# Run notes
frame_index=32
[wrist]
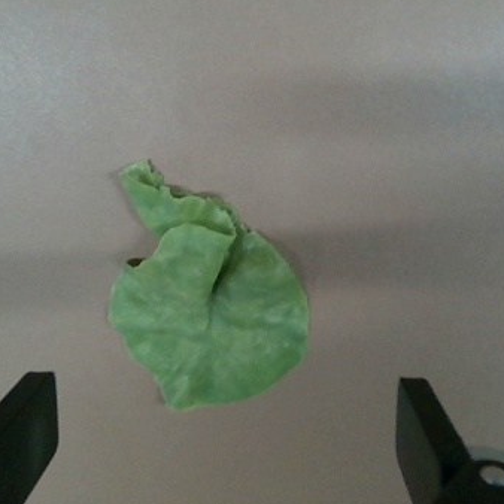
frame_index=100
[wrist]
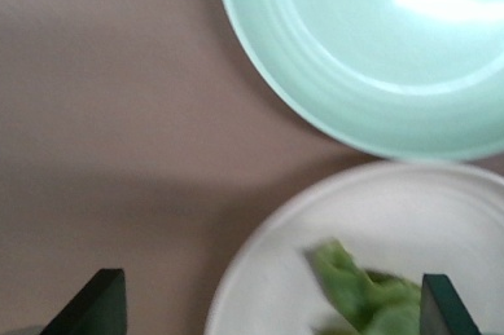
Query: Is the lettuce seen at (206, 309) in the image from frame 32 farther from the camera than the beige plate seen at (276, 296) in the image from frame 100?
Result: yes
